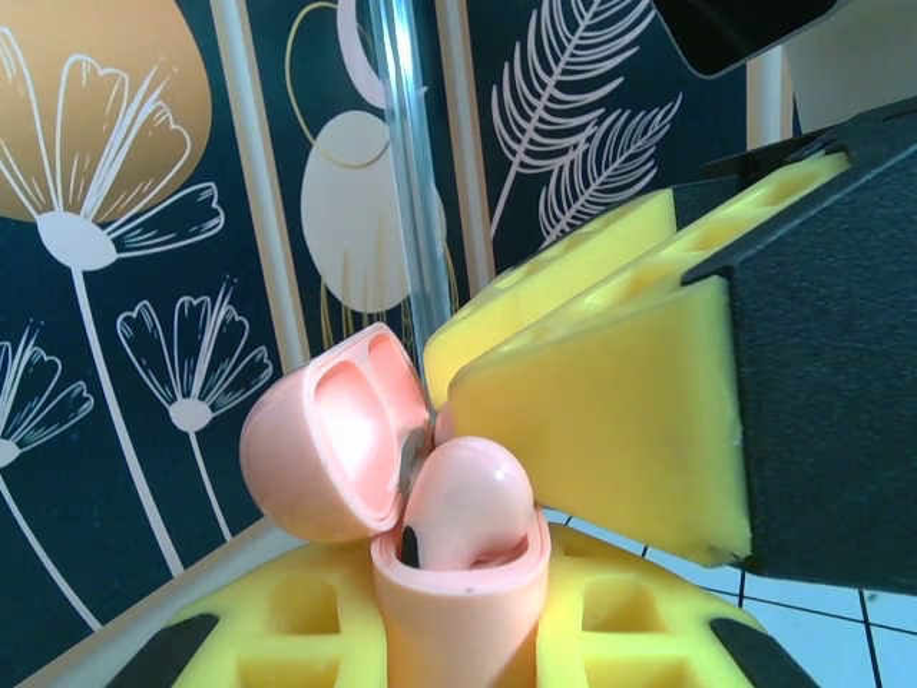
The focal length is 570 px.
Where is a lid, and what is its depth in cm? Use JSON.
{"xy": [325, 436], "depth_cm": 6.1}
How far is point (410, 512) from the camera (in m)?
0.068
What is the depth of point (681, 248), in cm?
7.8
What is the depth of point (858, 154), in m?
0.070
